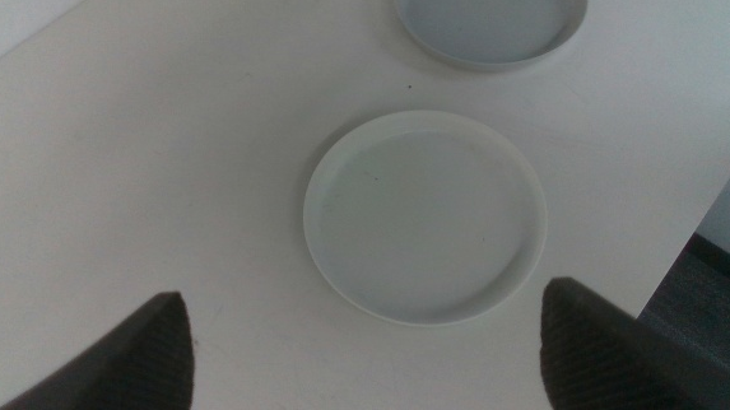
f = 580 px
Input: Planning a pinch grasp on the white bowl at pixel (x=427, y=214): how wide is it? (in inches)
Output: 7.6 inches
Input: Would you say the grey bowl at pixel (x=491, y=4) or the white bowl at pixel (x=427, y=214) is farther from the camera?
Output: the grey bowl
